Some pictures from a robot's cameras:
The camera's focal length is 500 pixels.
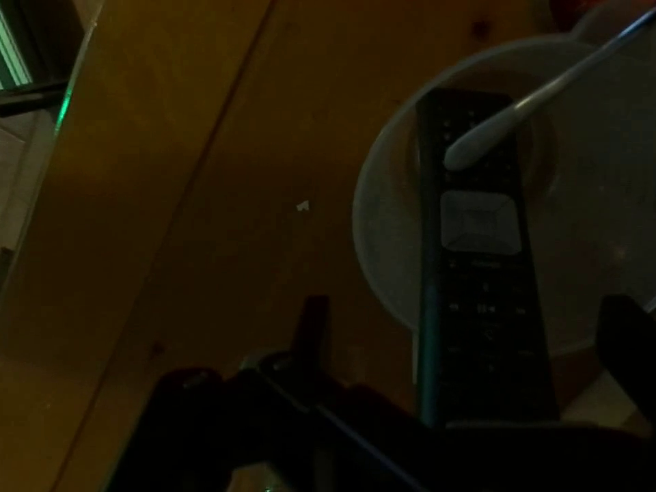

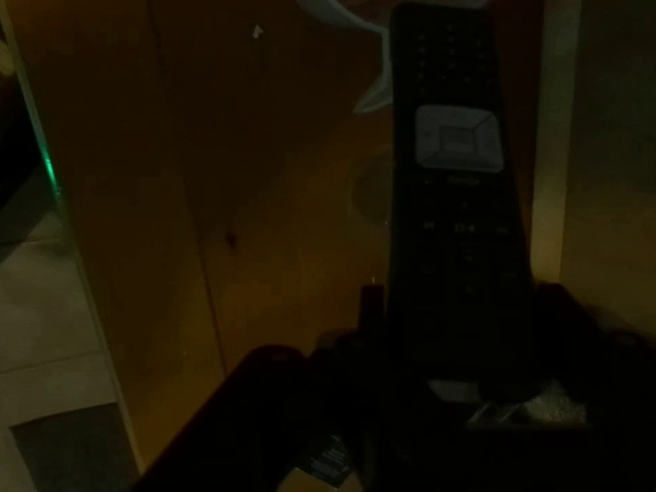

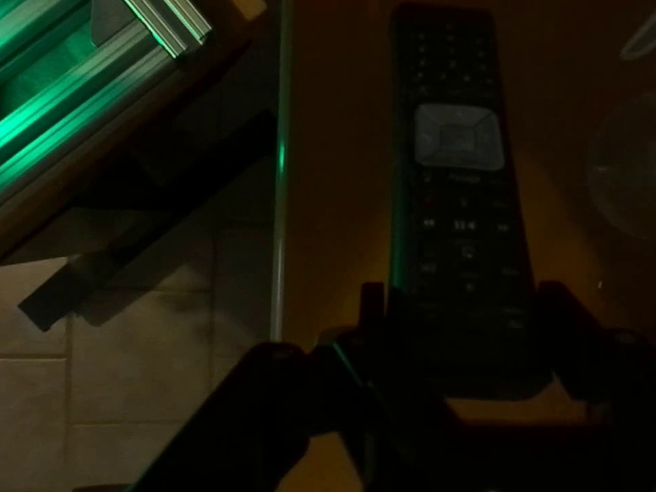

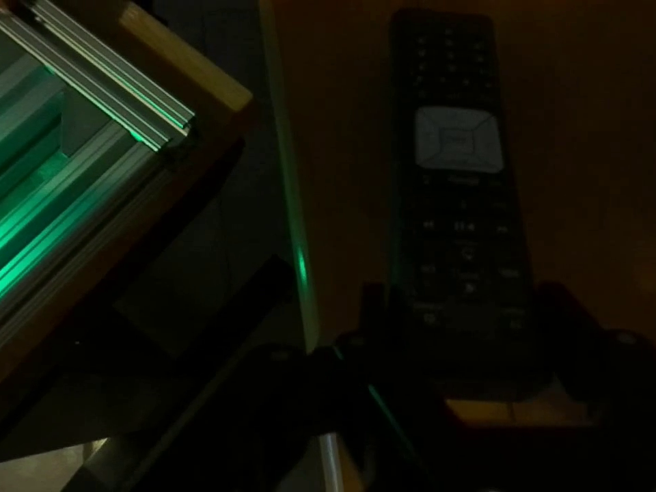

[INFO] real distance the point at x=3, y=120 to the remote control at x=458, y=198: 30.6 cm.
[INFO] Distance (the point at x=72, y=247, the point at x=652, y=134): 33.8 cm.
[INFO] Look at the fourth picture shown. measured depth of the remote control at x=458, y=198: 16.4 cm.
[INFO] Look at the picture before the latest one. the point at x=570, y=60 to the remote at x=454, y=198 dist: 22.2 cm.
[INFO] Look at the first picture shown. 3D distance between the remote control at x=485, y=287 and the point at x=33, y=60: 36.2 cm.
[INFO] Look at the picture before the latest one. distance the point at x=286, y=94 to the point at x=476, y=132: 16.2 cm.
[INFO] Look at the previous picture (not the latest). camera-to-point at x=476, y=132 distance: 18.3 cm.
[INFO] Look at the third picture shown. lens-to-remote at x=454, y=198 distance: 16.8 cm.
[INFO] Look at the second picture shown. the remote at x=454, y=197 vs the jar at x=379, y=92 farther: The jar.
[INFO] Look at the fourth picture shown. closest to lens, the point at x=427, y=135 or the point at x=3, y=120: The point at x=427, y=135.
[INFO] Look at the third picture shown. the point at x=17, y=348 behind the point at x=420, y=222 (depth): 104.6 cm.
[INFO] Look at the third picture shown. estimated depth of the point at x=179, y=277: 121.5 cm.
